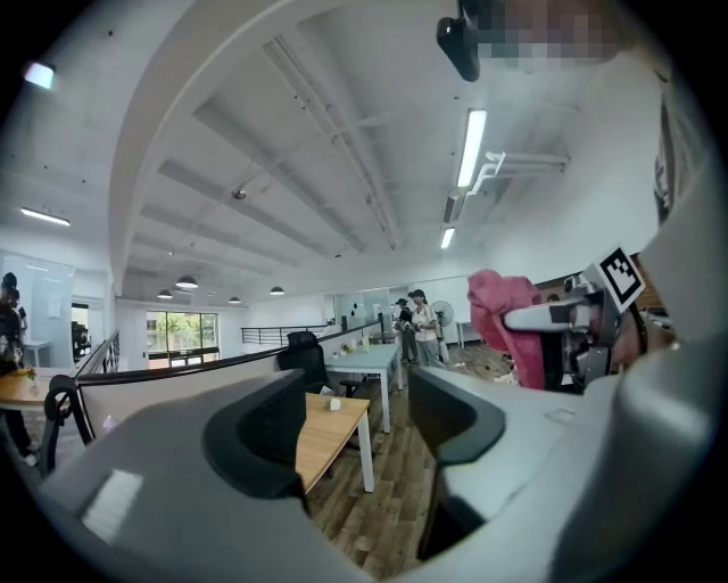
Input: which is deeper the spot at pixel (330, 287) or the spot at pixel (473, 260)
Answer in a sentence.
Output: Of the spot at pixel (330, 287) and the spot at pixel (473, 260), the one with the larger depth is the spot at pixel (330, 287).
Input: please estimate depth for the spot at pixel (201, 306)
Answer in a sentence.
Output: The spot at pixel (201, 306) sits 5.22 m from the camera.
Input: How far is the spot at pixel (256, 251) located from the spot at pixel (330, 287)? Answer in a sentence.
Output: The spot at pixel (330, 287) lies at a distance from the spot at pixel (256, 251) of about 2.86 m.
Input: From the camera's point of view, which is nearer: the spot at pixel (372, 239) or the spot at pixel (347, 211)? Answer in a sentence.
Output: Of the spot at pixel (372, 239) and the spot at pixel (347, 211), nearest the camera position is the spot at pixel (347, 211).
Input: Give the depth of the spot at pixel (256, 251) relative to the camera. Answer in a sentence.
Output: Seen from the camera, the spot at pixel (256, 251) lies at a depth of 5.08 m.
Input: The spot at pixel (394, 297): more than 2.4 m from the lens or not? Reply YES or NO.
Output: YES
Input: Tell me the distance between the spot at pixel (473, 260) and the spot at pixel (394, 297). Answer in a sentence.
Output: Going straight from the spot at pixel (473, 260) to the spot at pixel (394, 297) covers 2.99 m.
